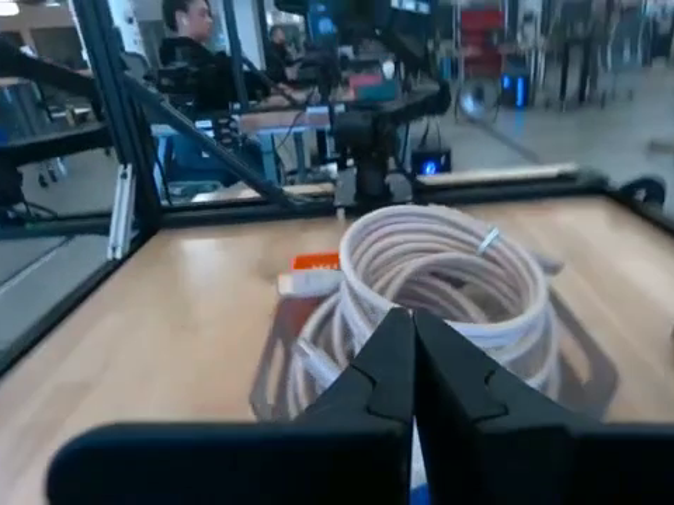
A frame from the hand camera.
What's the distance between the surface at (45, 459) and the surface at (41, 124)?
approx. 548.2 centimeters

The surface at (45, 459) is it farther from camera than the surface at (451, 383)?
yes

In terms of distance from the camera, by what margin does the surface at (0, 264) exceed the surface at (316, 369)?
approx. 269.2 centimeters

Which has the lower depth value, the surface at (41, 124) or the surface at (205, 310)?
the surface at (205, 310)

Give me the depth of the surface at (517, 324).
approx. 22.3 centimeters

